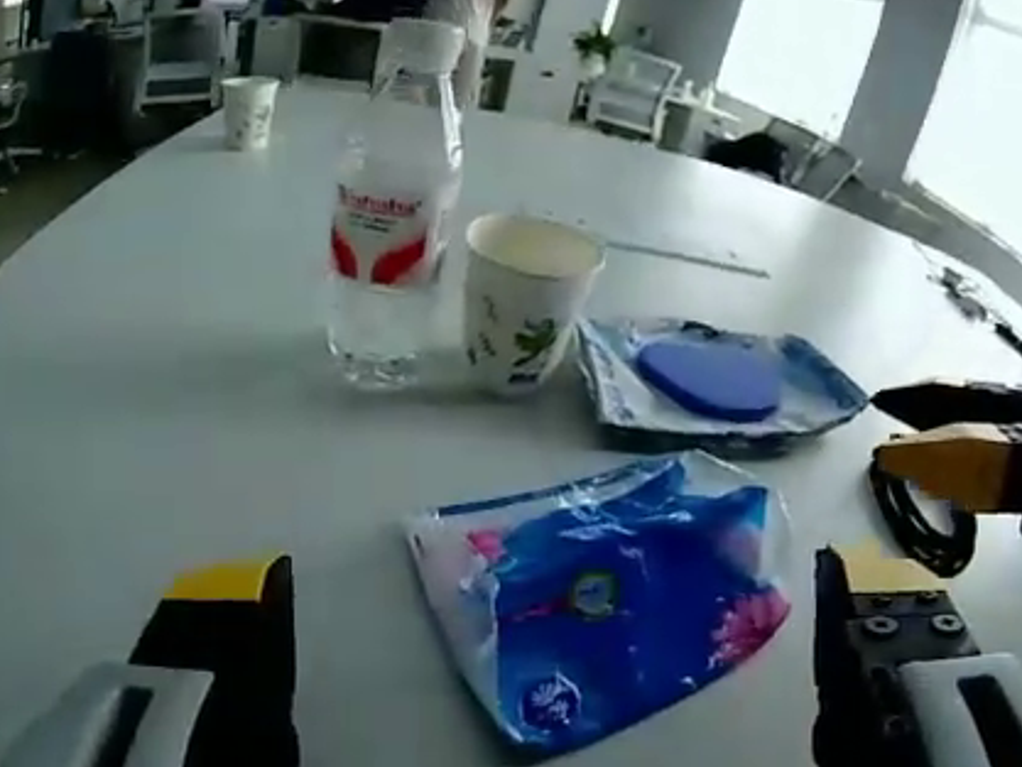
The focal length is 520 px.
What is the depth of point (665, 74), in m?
2.89
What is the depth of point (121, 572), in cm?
13.2
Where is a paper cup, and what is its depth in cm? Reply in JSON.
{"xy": [523, 305], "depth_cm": 23.3}
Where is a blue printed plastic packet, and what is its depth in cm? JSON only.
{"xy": [594, 599], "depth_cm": 16.2}
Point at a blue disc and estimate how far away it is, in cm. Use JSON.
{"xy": [719, 378], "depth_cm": 31.8}
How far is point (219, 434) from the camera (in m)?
0.20
